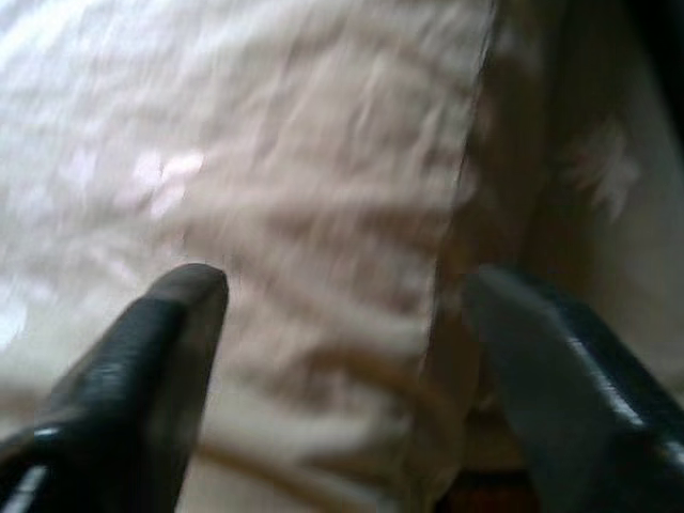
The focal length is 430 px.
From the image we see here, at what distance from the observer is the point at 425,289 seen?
16.8 cm

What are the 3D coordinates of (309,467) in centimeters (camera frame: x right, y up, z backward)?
(-1.0, -6.9, -13.7)

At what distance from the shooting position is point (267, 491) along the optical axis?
138 mm

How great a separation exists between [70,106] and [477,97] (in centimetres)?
20.4

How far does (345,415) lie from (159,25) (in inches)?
8.23

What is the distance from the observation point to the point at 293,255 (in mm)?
159

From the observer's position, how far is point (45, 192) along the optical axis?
211 millimetres

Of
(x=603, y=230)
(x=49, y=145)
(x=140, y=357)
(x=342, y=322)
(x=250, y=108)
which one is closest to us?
(x=140, y=357)

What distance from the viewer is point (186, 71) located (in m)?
0.20

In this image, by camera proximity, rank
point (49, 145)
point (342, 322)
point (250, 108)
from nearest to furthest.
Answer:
point (342, 322)
point (250, 108)
point (49, 145)

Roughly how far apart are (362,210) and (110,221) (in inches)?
4.43

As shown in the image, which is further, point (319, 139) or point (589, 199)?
point (589, 199)

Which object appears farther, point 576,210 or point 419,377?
point 576,210

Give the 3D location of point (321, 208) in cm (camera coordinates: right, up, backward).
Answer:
(-0.7, 1.7, -16.5)

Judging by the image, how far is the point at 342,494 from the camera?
0.14 metres

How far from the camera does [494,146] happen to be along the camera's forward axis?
19.1 cm

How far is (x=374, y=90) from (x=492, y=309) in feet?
0.40

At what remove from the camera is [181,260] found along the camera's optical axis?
17.0 cm

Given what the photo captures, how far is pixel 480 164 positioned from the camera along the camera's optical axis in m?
0.18

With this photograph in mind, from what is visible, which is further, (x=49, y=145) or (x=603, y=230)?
(x=603, y=230)

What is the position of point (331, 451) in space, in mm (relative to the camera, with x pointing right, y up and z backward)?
(-2, -64, -139)

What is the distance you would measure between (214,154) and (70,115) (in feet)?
0.33

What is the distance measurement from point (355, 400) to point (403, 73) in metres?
0.13
